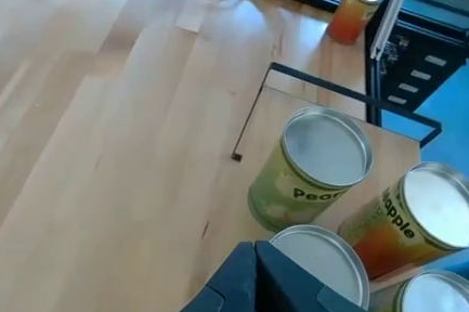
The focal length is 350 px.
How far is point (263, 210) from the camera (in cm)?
30.6
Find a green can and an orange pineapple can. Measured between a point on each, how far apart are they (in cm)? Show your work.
Green can: at (317, 164), depth ≈ 24.4 cm
Orange pineapple can: at (424, 220), depth ≈ 23.5 cm
Offset in the image plane ≈ 8.0 cm
Depth offset = 24.4 - 23.5 = 0.9 cm
Distance = √(offset in the image plane² + depth offset²) = √(8.0² + 0.9²) = 8.1 cm
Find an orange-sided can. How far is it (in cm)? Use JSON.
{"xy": [341, 34], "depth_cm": 68.9}
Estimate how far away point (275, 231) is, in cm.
31.9
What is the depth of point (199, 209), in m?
0.48
